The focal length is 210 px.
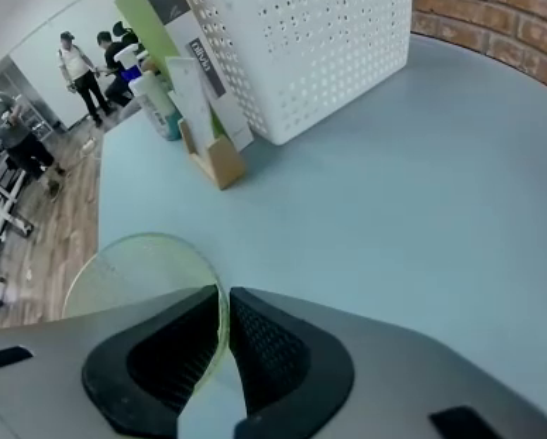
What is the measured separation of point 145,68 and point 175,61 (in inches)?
5.11

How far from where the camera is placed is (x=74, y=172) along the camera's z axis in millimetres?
1843

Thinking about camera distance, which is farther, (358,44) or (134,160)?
(134,160)

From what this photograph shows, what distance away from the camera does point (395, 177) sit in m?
0.213

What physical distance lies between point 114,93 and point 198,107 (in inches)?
126.76

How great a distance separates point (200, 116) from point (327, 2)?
0.179 meters

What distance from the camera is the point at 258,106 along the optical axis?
21.2cm

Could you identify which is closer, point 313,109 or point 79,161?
point 313,109

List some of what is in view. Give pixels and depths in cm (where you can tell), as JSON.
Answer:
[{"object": "white perforated basket", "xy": [315, 17], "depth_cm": 15.8}, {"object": "cup", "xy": [124, 274]}]

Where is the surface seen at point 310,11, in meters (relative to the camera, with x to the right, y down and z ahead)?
(0.048, -0.194, 0.151)

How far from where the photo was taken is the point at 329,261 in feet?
0.616

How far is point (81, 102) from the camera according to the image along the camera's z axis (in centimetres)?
261.5

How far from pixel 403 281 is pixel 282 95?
0.209m

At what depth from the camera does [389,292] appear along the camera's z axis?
0.545ft

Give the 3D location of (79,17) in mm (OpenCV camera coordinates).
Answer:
(-3127, -3412, 1625)

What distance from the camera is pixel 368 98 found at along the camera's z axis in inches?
11.08

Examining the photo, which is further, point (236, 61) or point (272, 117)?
point (272, 117)

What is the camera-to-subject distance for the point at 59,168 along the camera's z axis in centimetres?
187.6
